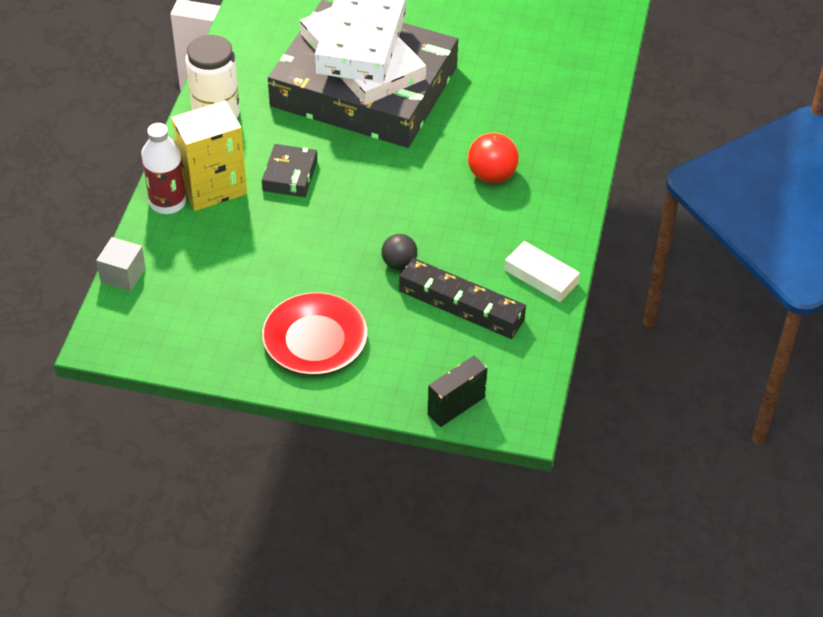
Input: When you look at this photo, can you tell me which of the two, the plate near 314,333 or the spot at pixel 613,3, is positioned farther away from the camera that took it?
Output: the spot at pixel 613,3
Input: How far back from the lens is the box near 456,390 (centimeters)?
Output: 241 centimetres
Input: Judging by depth only, is the spot at pixel 806,9 nearer to the viewer than the spot at pixel 512,286?
Output: no
Input: Say the depth of the spot at pixel 130,66. I need it in centimeters.
Output: 433 centimetres
Input: Report the depth value at the spot at pixel 169,525. I need it in centimeters.
Output: 344 centimetres
Input: Does the spot at pixel 24,414 appear closer to the camera than the spot at pixel 317,30 in this picture?
Output: no
